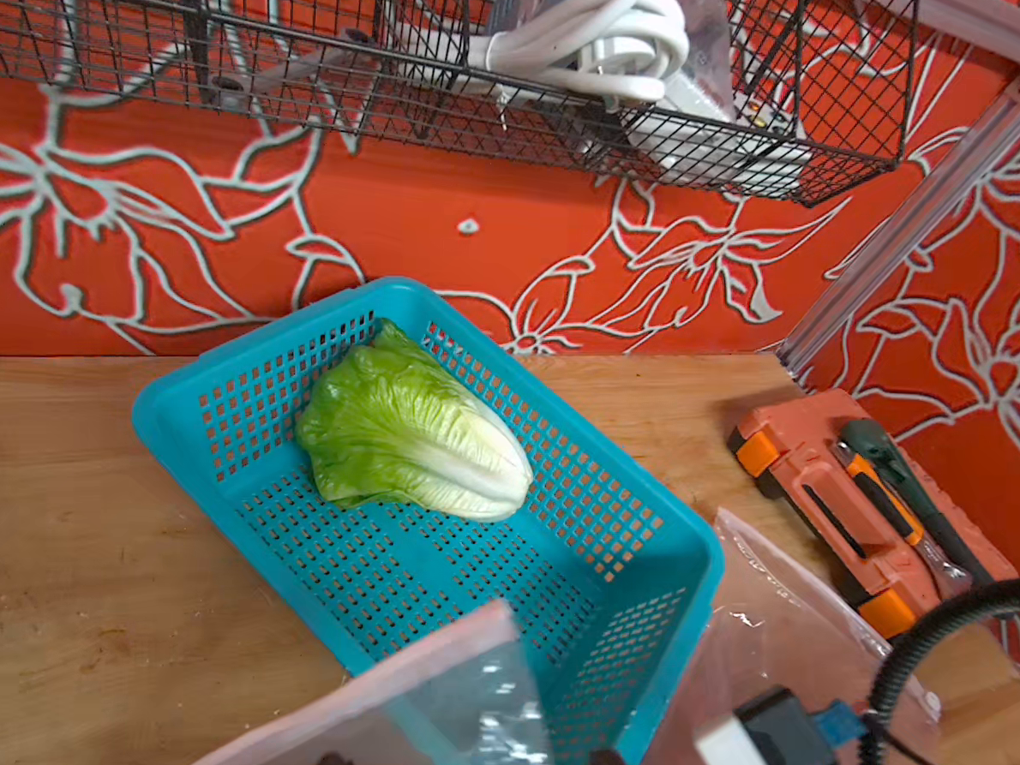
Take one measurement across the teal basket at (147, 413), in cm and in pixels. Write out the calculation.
True size ≈ 35.4 cm
Opposite edges: (237, 339), (663, 718)
Size in the image = √((663 - 237)² + (718 - 339)²) = 570 px
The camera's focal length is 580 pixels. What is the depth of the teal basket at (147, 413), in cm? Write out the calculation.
Distance from the camera = focal length · true size / size in the image = 580 · 35.4 / 570 = 36.0 cm
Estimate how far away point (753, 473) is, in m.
0.645
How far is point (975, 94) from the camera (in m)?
0.607
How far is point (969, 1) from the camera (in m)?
0.490
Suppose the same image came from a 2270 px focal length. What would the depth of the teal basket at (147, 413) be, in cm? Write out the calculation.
Distance from the camera = focal length · true size / size in the image = 2270 · 35.4 / 570 = 141.0 cm
